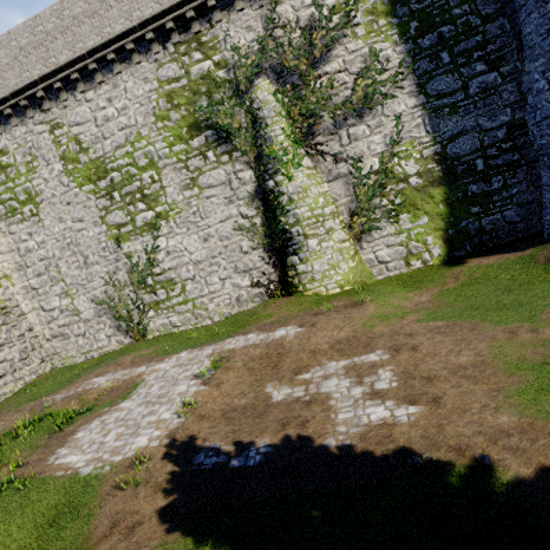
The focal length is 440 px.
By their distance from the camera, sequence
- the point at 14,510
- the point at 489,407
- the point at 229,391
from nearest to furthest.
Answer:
the point at 489,407, the point at 14,510, the point at 229,391

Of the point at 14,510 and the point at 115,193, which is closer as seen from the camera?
the point at 14,510

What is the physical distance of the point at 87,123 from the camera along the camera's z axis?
1973 centimetres

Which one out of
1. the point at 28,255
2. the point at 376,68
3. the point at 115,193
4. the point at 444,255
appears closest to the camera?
the point at 376,68

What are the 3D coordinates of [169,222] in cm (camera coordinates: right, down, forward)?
(-493, -248, 2012)

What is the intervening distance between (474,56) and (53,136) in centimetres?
1841

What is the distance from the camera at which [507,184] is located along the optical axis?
700 inches

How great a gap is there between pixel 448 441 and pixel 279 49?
15.9m

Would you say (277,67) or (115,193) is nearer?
(277,67)

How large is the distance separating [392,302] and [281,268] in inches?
212

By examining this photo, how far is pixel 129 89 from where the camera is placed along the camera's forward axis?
1911 cm

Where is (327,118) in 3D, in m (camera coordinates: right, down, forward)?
(2.11, -6.48, 18.19)

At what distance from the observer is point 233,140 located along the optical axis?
18933 mm

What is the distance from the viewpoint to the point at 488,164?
17733mm

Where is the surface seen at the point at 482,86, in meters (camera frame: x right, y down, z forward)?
(7.78, -7.17, 17.19)

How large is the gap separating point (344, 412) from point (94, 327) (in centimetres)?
1594

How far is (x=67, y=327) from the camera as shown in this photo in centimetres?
2211

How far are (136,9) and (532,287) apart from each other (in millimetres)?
18322

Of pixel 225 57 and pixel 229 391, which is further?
pixel 225 57

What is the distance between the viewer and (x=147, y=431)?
11.1 metres

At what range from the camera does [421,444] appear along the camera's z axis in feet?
26.6

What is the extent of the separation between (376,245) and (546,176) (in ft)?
20.7

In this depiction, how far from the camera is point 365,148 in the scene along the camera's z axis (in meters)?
18.2
